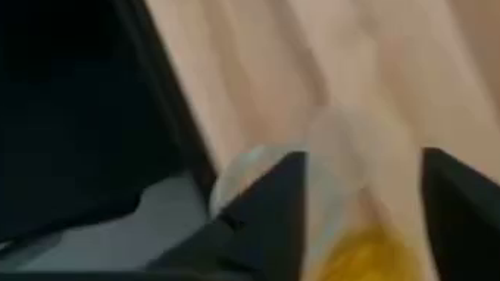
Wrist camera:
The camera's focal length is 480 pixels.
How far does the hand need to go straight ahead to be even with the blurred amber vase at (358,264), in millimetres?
131 mm.
